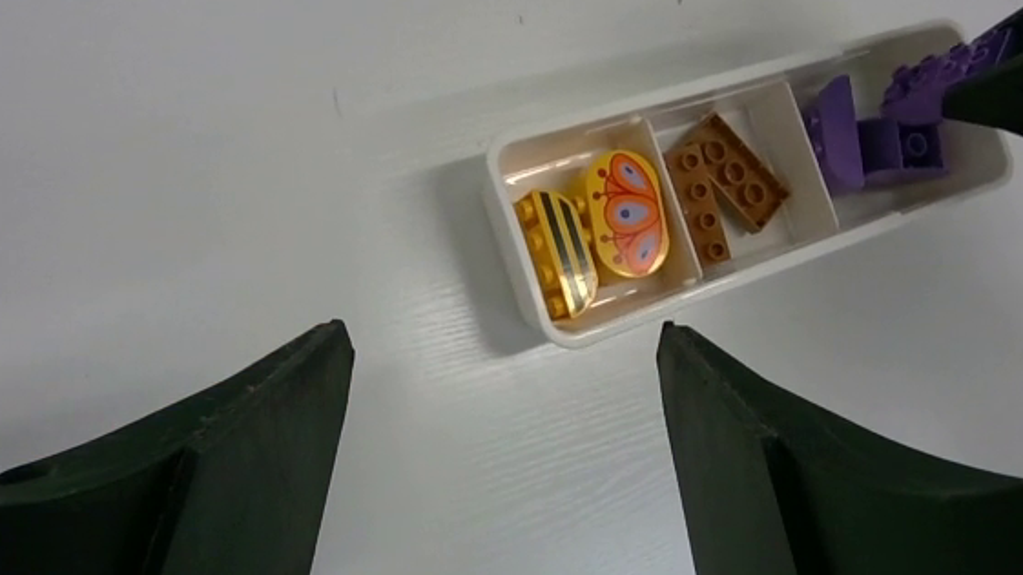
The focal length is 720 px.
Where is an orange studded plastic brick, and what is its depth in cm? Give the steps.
Location: (739, 176)
Opposite edges: (695, 129), (772, 214)
Size in pixels = sqrt((772 - 695)^2 + (214 - 129)^2) = 115 px
Actual size ≈ 6.4 cm
Depth = focal length * actual size / size in pixels = 720 * 6.4 / 115 = 40.1 cm
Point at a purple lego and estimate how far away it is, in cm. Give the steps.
Location: (828, 117)
Opposite edges: (825, 87), (841, 192)
Size in pixels = sqrt((841 - 825)^2 + (192 - 87)^2) = 106 px
Actual size ≈ 5.9 cm
Depth = focal length * actual size / size in pixels = 720 * 5.9 / 106 = 40.1 cm
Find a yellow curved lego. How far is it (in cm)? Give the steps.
Location: (549, 218)
Opposite edges: (540, 190), (579, 312)
Size in pixels = sqrt((579 - 540)^2 + (312 - 190)^2) = 128 px
Actual size ≈ 5.9 cm
Depth = focal length * actual size / size in pixels = 720 * 5.9 / 128 = 33.2 cm
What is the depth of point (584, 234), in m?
0.340
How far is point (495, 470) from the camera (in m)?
0.342
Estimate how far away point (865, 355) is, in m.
0.412
